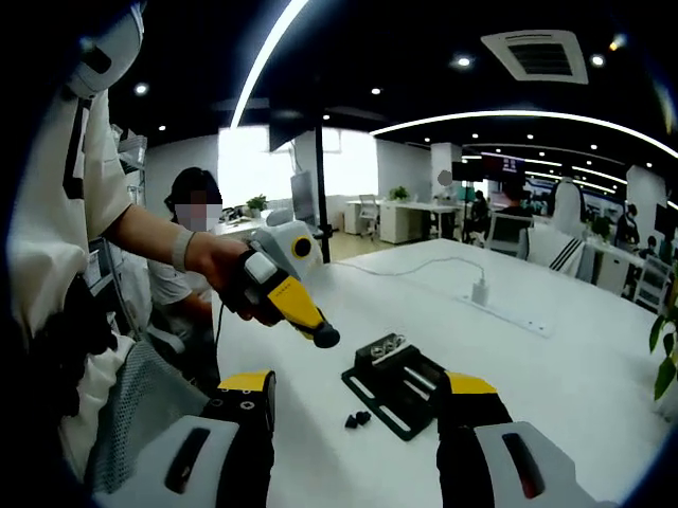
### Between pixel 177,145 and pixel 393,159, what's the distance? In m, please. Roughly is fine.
4.8m

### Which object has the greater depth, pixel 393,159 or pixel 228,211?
pixel 393,159

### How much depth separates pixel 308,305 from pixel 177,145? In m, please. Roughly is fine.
2.6m

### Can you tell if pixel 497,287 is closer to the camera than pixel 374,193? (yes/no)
yes

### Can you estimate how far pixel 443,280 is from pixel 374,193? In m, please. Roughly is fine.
4.7m

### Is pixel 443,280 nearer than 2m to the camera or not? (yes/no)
yes

